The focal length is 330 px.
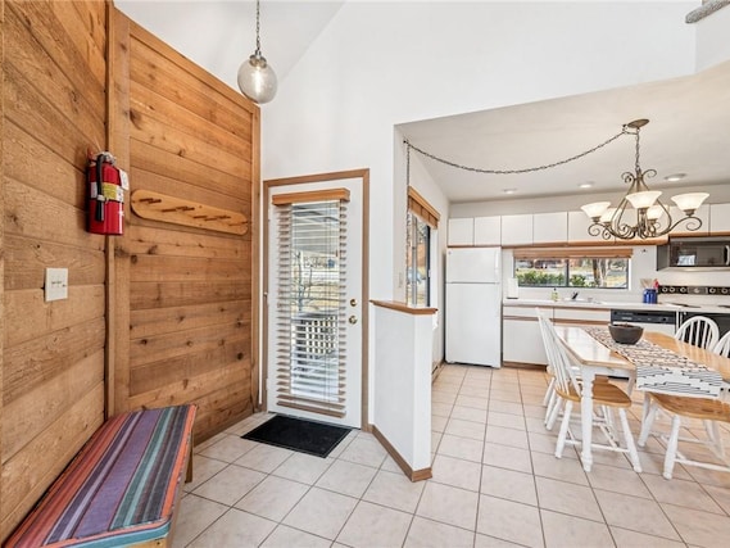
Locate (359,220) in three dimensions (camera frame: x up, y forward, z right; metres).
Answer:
(0.45, 2.77, -0.04)

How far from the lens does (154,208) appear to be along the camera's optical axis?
2.18 m

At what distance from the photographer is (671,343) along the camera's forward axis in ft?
8.95

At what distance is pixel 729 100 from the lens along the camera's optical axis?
2.30 metres

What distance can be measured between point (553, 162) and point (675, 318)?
8.13ft

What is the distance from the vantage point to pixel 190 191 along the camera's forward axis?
245cm

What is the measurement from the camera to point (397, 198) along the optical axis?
2.74 meters

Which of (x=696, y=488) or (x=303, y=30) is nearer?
(x=696, y=488)

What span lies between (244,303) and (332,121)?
5.83 feet

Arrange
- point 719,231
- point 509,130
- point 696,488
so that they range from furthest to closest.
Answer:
point 719,231 → point 509,130 → point 696,488

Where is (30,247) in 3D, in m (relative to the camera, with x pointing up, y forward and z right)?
(0.09, 1.15, -1.14)

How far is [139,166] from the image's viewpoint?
2117mm

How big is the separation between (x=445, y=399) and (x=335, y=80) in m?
3.26

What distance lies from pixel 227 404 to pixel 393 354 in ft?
4.94

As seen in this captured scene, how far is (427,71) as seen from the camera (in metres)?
2.59

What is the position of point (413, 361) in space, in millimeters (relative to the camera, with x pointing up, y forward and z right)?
(-543, 2051, 306)

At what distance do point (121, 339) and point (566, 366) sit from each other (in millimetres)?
2954

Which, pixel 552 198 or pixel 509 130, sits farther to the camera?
pixel 552 198

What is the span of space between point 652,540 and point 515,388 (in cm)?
223

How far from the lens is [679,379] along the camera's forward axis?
1.96 m

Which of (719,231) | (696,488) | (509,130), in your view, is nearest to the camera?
(696,488)

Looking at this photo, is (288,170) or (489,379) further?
(489,379)

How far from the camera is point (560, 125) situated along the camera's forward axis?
266 centimetres
